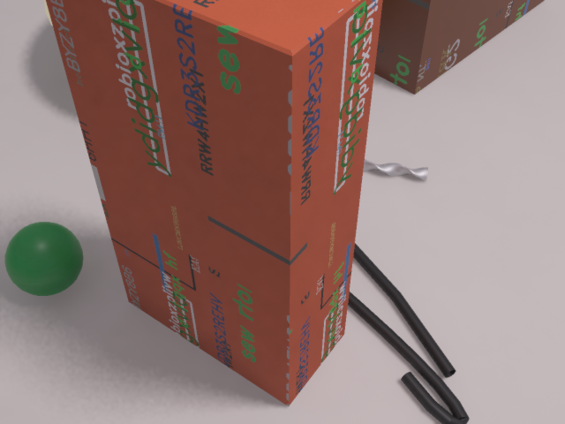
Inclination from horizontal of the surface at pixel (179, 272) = 90°
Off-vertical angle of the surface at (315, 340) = 0°
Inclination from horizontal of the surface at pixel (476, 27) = 90°
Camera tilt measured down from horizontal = 47°
